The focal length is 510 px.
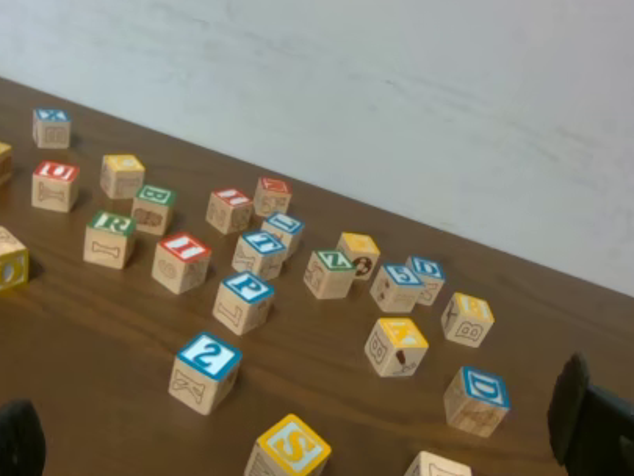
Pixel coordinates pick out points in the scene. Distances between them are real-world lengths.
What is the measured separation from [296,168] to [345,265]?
0.223 meters

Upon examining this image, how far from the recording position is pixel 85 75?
23.79 inches

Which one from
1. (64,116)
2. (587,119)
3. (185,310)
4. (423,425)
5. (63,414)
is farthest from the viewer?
(587,119)

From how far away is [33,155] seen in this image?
0.477 metres

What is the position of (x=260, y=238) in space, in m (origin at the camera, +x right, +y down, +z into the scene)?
(-0.047, 0.001, 0.416)

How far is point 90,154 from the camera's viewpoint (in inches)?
20.33

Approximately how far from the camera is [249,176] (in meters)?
0.590

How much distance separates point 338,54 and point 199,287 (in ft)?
1.009

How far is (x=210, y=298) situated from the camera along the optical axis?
0.380 m

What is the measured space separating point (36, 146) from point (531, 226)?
1.786ft

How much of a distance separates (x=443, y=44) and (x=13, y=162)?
1.434 ft

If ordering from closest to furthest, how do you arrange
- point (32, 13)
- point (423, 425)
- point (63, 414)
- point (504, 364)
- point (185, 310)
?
point (63, 414)
point (423, 425)
point (185, 310)
point (504, 364)
point (32, 13)

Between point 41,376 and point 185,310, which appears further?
point 185,310

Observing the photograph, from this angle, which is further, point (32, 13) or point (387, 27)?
point (32, 13)

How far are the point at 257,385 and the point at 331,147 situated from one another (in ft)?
1.132

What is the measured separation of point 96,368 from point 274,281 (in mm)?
169

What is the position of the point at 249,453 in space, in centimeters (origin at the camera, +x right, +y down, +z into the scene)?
(-3.7, 11.9, 27.7)

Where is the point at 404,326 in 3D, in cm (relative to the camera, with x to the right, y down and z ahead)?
(6.3, 6.4, 37.1)

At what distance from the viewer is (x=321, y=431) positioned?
0.305 meters

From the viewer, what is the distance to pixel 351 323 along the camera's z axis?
0.409 metres

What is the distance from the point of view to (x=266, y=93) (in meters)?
0.581

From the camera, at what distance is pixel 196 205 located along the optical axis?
19.34 inches

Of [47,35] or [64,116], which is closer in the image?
[64,116]
